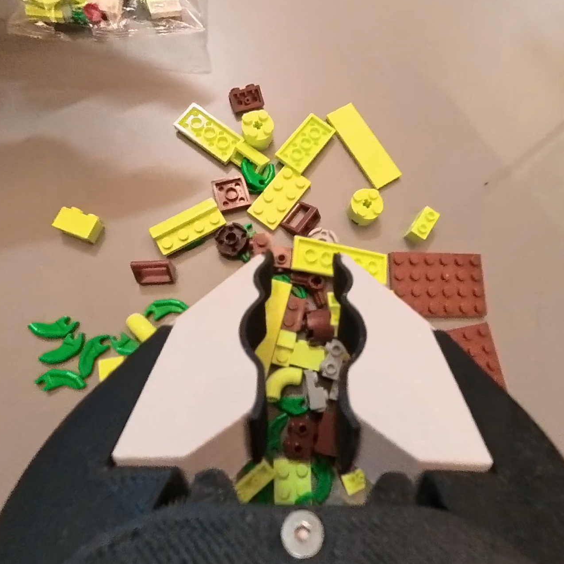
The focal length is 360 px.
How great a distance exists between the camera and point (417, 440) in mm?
64

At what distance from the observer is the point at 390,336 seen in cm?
8.9

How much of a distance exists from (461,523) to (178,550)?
0.040m

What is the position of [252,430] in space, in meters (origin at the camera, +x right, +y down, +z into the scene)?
(-0.006, 0.030, 0.071)

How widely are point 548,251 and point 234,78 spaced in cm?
19.2

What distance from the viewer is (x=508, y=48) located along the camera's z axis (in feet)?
0.685

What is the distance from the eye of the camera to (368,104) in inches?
7.70

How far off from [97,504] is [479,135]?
0.229 m

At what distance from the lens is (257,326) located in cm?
10.4

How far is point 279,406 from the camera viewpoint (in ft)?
0.510

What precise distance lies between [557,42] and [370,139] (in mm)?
145

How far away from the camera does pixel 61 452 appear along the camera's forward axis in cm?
6.6

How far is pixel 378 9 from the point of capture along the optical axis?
0.686 ft

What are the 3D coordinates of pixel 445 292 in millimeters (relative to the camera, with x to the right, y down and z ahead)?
(81, 6, 170)

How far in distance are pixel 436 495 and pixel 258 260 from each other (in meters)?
0.087

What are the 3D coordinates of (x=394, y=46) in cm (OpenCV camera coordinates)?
(6.6, -13.5, 20.5)

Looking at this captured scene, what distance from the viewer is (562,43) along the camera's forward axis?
0.695ft

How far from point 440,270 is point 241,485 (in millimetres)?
135
